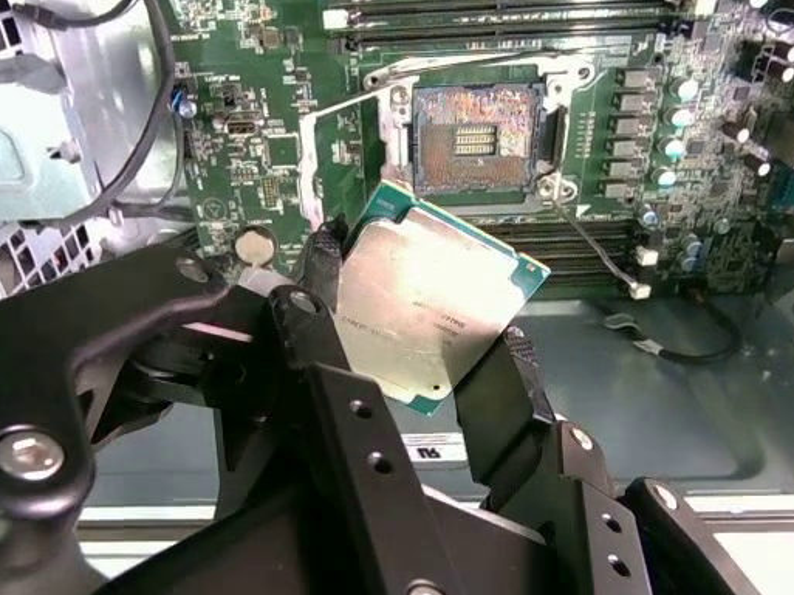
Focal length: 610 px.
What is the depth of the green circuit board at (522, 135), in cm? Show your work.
Physical size ≈ 27.3 cm
Endpoints: (186, 135), (760, 135)
Size in the image = 760 - 186 = 574 px
Distance from the camera = focal length × physical size / size in the image = 610 × 27.3 / 574 = 29.0 cm
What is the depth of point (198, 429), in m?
0.27
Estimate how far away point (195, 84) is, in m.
0.28
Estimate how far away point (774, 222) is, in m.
0.30
